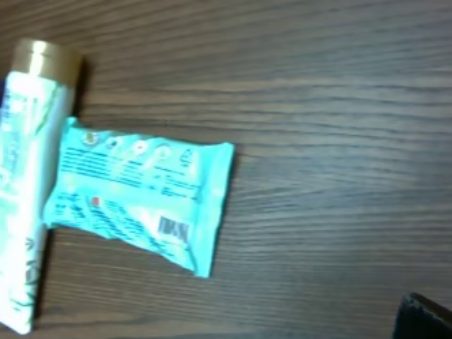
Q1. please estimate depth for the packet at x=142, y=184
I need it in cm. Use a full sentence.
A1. The distance from the camera to the packet at x=142, y=184 is 29.6cm.

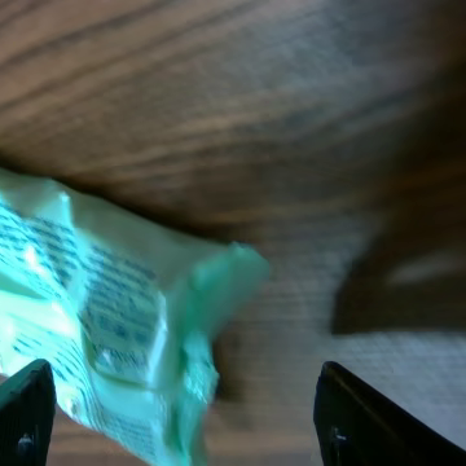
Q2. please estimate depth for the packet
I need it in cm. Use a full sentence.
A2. The distance from the camera to the packet is 9.7cm.

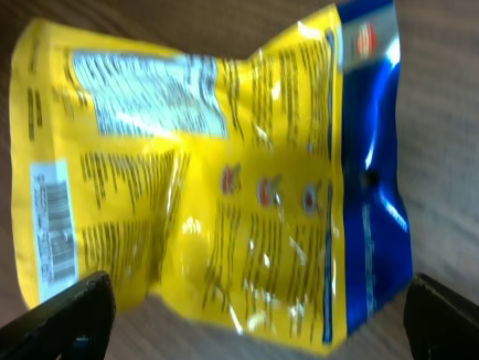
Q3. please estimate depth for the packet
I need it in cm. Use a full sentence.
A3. The distance from the camera to the packet is 14.7cm.

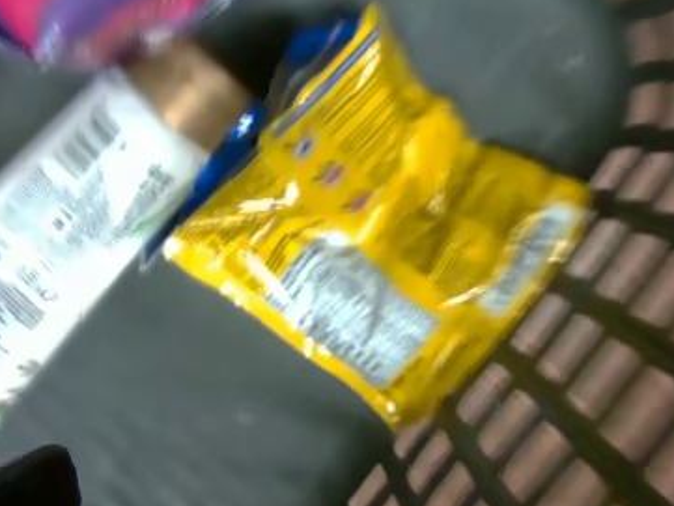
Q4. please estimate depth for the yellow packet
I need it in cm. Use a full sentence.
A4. The distance from the camera to the yellow packet is 27.1cm.

